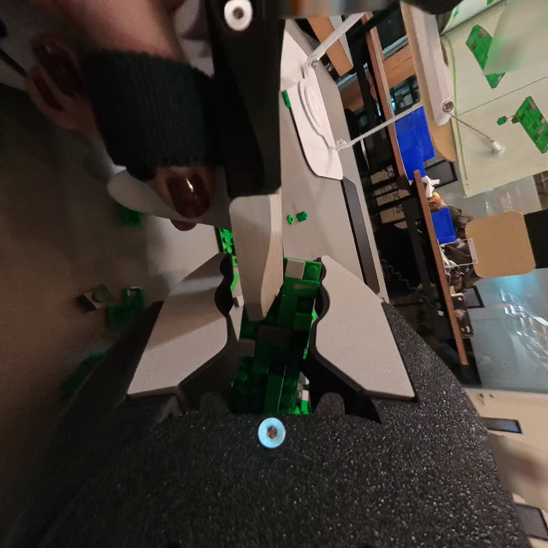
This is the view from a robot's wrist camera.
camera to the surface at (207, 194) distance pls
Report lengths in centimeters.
7.5
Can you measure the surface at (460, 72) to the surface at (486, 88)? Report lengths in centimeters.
3.7
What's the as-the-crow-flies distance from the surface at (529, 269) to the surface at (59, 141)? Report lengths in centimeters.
176.9
